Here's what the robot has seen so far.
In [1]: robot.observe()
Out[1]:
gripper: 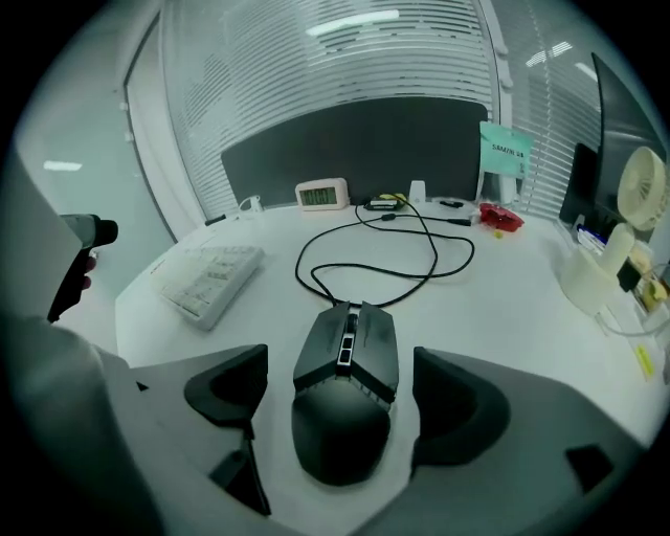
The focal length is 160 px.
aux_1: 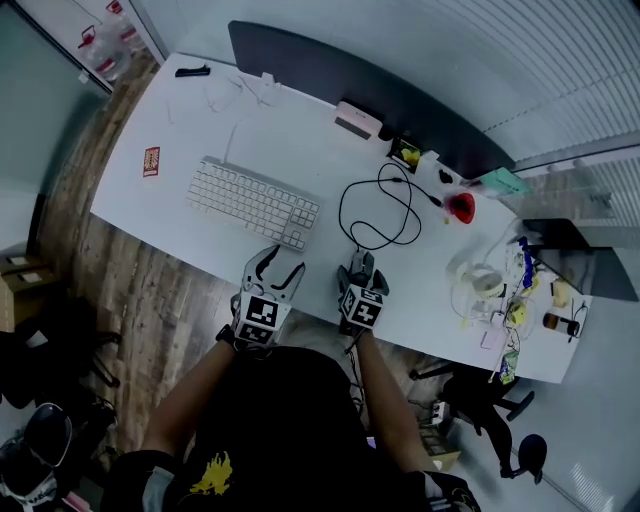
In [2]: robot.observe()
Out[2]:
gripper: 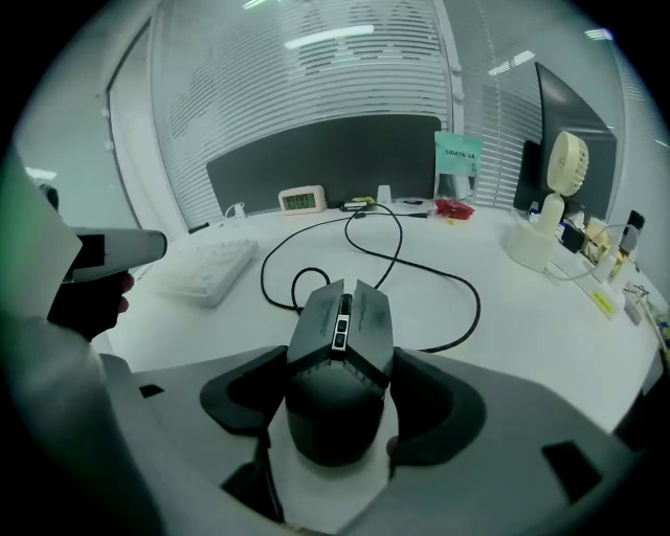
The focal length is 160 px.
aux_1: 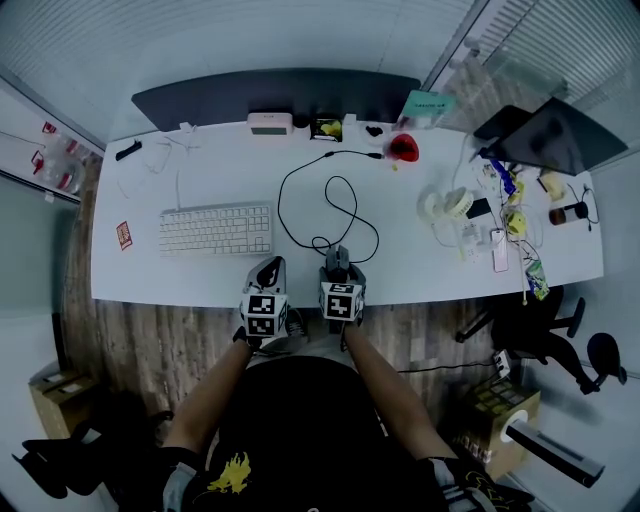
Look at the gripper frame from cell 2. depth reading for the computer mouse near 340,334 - 100 mm
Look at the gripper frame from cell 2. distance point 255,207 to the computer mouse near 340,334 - 618 mm
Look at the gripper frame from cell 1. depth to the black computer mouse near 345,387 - 75 mm
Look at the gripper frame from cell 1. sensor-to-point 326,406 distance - 67 mm
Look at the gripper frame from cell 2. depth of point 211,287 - 187 mm
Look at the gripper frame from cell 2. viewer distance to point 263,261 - 275 mm
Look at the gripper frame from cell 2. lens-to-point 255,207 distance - 552 mm
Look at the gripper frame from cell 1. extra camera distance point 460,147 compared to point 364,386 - 178 mm
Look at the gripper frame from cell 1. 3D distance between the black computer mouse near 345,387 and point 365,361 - 19 mm
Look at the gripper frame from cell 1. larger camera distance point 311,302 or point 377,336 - Point 311,302
